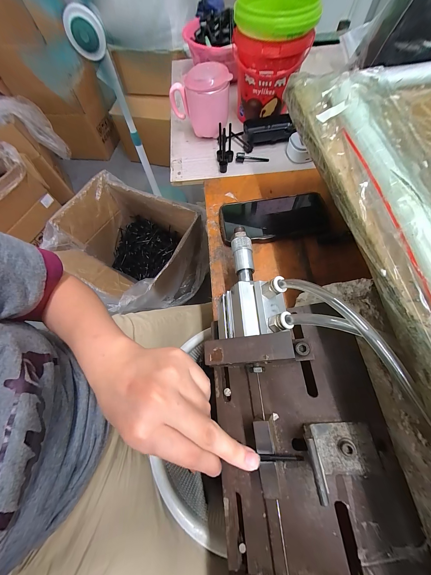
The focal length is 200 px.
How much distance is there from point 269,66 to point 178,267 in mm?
485

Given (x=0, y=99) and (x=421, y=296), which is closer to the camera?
(x=421, y=296)

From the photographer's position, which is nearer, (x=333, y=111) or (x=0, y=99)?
(x=333, y=111)

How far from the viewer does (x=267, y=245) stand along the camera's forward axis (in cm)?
31.2

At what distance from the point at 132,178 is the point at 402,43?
150.2cm

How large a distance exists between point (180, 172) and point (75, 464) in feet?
1.591

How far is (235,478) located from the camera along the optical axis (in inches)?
7.42

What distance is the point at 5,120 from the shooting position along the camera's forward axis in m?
1.082

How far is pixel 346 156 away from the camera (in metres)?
0.177

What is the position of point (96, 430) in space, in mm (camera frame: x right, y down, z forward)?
(-169, 204, 289)

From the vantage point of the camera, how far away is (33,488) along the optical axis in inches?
8.36

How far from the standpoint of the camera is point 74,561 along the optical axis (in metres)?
0.266

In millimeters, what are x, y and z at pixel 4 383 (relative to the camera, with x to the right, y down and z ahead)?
(-180, 82, 173)

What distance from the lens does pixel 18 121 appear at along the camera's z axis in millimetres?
1082

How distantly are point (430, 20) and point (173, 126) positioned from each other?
1.348ft

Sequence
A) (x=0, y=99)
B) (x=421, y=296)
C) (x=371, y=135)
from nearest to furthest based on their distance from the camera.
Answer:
(x=421, y=296), (x=371, y=135), (x=0, y=99)

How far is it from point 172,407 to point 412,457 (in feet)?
0.655

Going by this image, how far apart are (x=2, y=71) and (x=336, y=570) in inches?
86.28

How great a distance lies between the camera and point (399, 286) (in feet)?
0.421

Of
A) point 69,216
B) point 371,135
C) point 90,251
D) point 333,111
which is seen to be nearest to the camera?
point 371,135

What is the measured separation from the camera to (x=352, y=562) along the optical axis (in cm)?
14.8

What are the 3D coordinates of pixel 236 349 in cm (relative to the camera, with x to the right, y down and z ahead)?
(1.7, 4.9, 16.1)

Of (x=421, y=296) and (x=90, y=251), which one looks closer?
(x=421, y=296)
